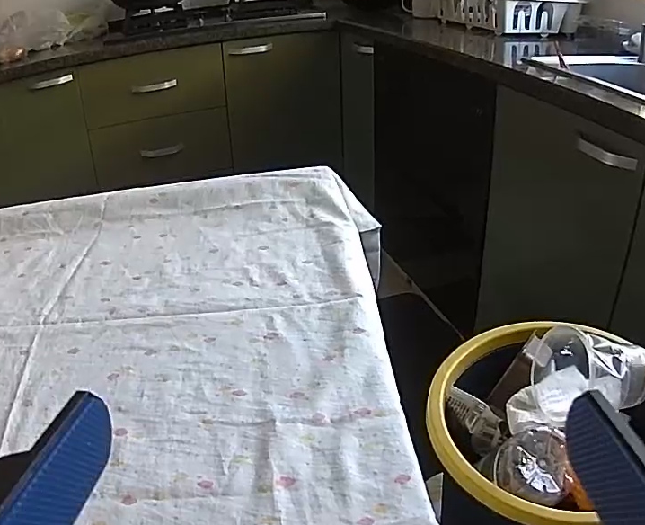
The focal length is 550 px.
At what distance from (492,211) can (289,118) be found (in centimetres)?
89.6

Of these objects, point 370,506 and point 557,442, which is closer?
point 370,506

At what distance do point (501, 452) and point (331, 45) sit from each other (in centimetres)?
158.2

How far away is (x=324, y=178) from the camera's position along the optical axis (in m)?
0.634

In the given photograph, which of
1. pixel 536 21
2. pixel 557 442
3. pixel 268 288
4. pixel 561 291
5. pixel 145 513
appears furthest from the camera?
pixel 536 21

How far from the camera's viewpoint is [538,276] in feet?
3.267

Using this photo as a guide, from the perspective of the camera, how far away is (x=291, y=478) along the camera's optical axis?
0.307 meters

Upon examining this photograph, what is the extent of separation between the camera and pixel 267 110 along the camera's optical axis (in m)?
1.742

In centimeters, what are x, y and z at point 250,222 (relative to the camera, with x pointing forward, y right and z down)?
(58.7, -7.7, -4.3)

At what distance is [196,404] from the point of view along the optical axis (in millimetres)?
363

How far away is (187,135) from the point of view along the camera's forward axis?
5.572ft

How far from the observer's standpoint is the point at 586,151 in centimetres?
76.5

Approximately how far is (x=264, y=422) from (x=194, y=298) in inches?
6.32

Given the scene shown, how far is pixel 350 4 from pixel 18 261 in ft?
5.413

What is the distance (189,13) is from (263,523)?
179.0cm

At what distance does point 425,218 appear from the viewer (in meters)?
1.424

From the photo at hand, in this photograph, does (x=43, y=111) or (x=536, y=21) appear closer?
(x=536, y=21)

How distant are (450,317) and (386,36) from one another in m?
0.759

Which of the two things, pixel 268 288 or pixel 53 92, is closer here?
pixel 268 288

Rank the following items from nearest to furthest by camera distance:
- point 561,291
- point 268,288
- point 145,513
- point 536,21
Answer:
1. point 145,513
2. point 268,288
3. point 561,291
4. point 536,21

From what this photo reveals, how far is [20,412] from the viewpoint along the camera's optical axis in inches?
13.84

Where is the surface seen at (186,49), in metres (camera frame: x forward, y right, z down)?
(1.575, -0.422, -0.650)

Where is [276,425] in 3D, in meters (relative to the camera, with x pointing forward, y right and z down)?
(0.342, -0.030, 0.104)
